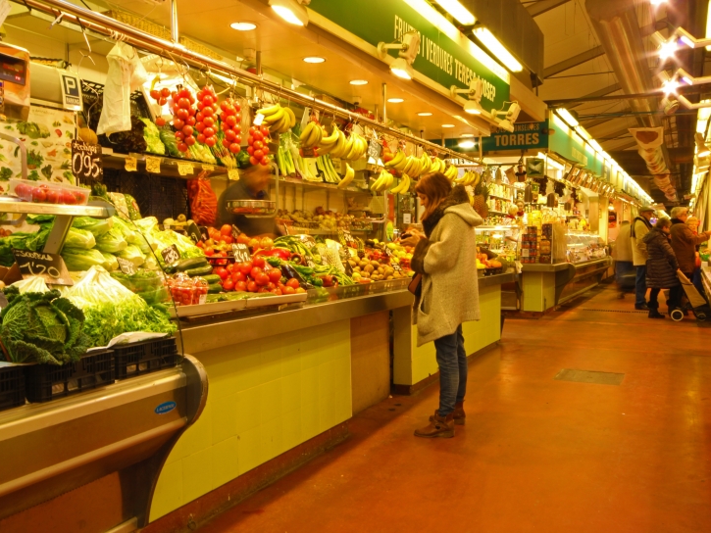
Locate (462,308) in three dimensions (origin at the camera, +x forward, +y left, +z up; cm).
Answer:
(441, -72, -28)

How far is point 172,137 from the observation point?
18.0ft

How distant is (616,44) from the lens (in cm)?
761

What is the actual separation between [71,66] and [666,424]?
17.1ft

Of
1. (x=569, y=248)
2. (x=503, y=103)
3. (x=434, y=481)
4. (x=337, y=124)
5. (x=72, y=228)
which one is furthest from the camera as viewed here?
(x=569, y=248)

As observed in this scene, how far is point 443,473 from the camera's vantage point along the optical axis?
3.80m

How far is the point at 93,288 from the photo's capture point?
2447 mm

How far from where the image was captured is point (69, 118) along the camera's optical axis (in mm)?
4794

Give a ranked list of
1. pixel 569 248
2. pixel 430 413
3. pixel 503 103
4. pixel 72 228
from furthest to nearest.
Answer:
pixel 569 248, pixel 503 103, pixel 430 413, pixel 72 228

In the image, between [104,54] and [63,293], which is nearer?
[63,293]

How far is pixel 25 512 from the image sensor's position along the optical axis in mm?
2084

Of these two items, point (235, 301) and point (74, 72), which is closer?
point (235, 301)

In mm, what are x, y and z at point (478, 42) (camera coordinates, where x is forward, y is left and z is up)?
(9795, -1831, 3345)

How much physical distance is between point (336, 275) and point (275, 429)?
136 centimetres

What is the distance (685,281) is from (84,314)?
9756mm

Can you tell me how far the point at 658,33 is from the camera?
221 inches

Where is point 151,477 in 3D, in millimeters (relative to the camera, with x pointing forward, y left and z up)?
(2447, 757, -784)

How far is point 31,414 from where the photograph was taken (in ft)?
6.19

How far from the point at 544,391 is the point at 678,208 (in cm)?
650

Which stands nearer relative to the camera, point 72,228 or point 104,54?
point 72,228

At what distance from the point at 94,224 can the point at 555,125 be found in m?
12.1

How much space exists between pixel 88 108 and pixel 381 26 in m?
2.97

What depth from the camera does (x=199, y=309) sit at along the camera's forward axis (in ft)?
9.96
